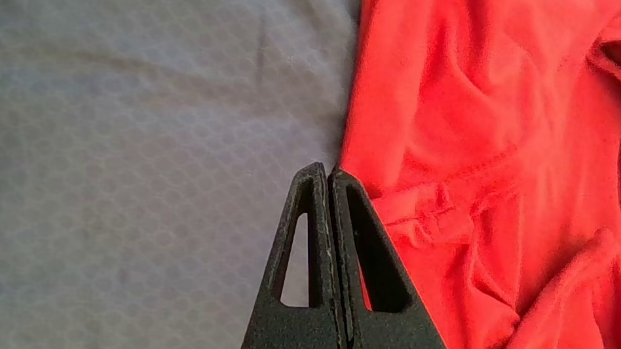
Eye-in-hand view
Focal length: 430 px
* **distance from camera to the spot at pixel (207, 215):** 0.183 meters
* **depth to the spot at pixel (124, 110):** 0.170 meters
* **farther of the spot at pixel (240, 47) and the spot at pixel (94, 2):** the spot at pixel (240, 47)
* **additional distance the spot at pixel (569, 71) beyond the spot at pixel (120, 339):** 0.084 meters
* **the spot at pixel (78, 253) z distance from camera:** 0.162 meters
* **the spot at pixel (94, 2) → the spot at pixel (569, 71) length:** 0.247 meters
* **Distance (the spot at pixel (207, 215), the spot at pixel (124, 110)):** 0.055 meters
